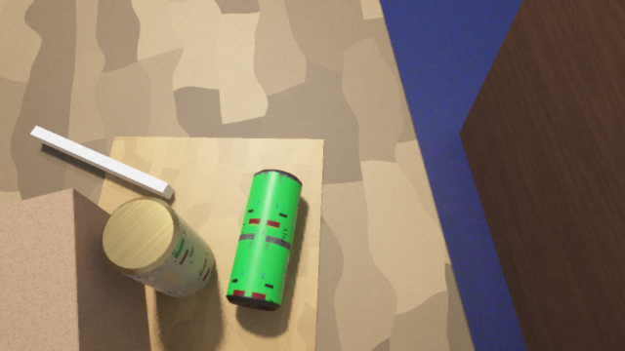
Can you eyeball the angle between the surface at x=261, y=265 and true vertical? 77 degrees
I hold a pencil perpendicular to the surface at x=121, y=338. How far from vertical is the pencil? 90 degrees
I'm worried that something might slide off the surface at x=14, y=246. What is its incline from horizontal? 0 degrees
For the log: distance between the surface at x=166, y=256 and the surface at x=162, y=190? 14.6 centimetres
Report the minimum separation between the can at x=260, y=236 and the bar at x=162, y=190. 9.3 centimetres
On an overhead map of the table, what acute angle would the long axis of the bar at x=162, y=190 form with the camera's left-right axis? 25 degrees
